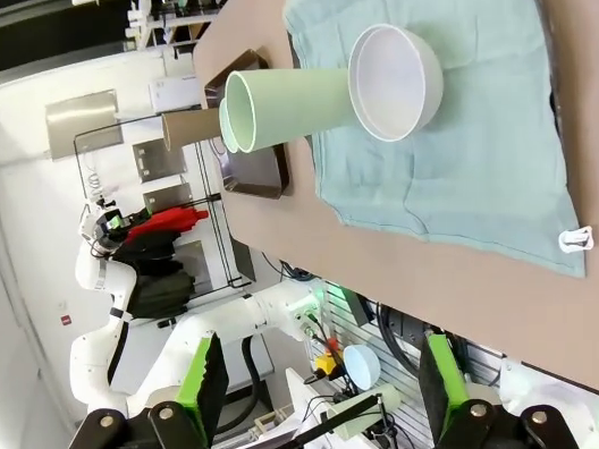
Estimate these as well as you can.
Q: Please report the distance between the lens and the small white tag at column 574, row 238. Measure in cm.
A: 28 cm.
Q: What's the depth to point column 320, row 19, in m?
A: 0.51 m.
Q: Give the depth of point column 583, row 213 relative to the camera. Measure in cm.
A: 28 cm.
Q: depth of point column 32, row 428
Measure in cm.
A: 301 cm.
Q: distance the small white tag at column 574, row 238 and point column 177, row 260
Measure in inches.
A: 175 in.
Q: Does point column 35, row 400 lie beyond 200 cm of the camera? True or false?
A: True.
